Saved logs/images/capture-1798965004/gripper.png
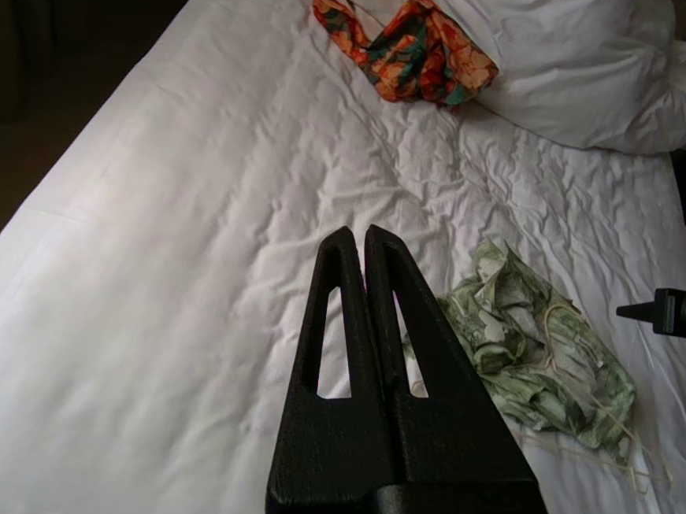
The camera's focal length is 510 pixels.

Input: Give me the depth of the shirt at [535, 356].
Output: 0.746 m
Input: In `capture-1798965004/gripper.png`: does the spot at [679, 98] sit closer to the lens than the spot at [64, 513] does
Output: no
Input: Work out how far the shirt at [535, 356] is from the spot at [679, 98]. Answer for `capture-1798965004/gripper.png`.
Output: 0.841 m
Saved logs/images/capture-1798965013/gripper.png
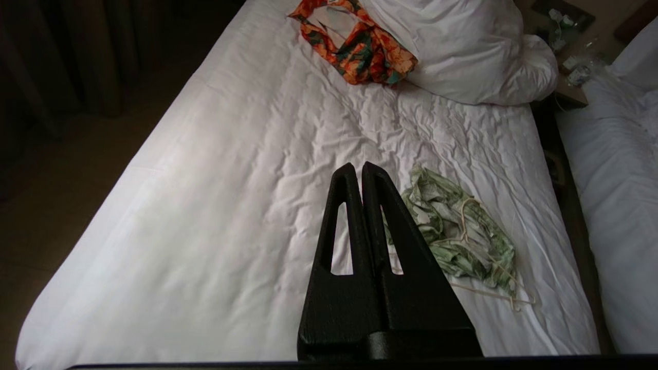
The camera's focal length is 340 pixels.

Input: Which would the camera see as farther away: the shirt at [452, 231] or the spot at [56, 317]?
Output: the shirt at [452, 231]
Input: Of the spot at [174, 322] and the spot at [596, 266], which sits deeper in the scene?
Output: the spot at [596, 266]
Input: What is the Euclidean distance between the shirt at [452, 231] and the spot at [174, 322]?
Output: 0.609 m
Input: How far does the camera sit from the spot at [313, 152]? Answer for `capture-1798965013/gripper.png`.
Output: 0.841 m
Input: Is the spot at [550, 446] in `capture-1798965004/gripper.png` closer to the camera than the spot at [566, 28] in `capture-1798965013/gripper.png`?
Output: yes
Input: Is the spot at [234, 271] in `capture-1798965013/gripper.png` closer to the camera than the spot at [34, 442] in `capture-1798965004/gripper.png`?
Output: no
